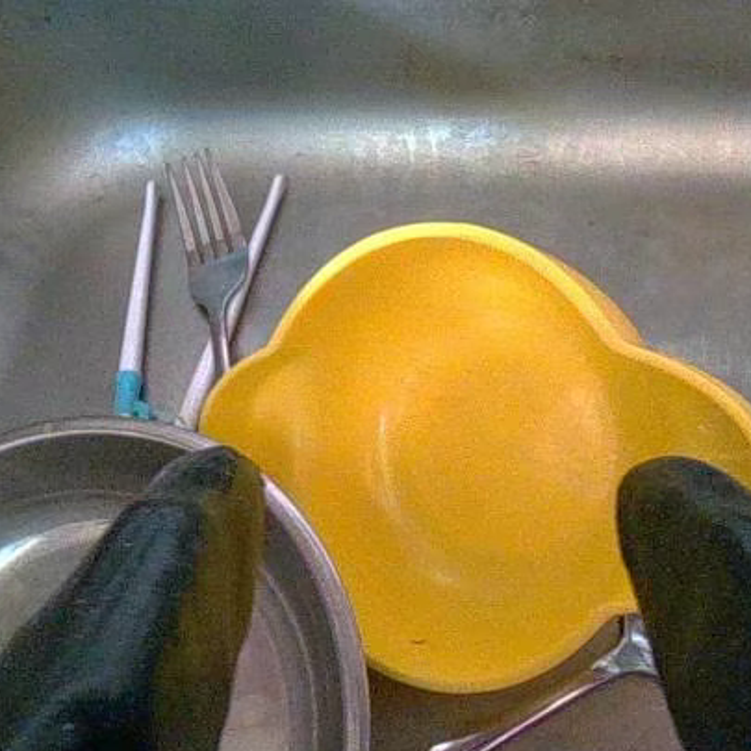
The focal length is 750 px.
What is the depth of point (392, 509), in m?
0.195
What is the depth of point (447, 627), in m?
0.179
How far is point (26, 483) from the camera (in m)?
0.200
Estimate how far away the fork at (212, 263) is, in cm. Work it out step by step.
Real size ≈ 2.0 cm
Edges: (188, 269), (246, 257)
Apparent size = √((246 - 188)² + (269 - 257)²) = 59 px
Depth = focal length × real size / apparent size = 750 × 2.0 / 59 = 25.4 cm
